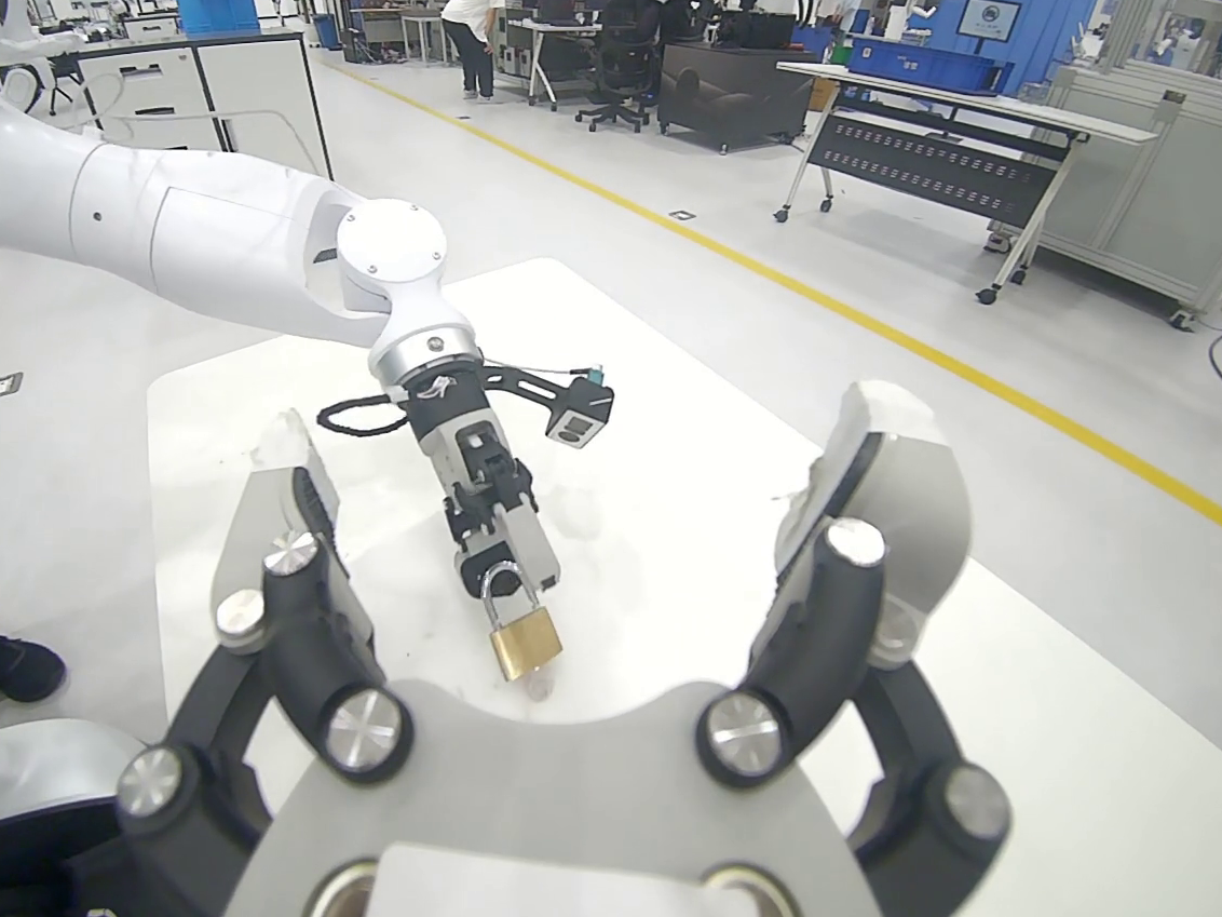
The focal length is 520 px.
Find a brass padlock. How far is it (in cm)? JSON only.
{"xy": [529, 643], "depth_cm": 32.2}
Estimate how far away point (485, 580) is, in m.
0.324
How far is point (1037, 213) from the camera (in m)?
1.964
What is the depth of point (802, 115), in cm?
430.5
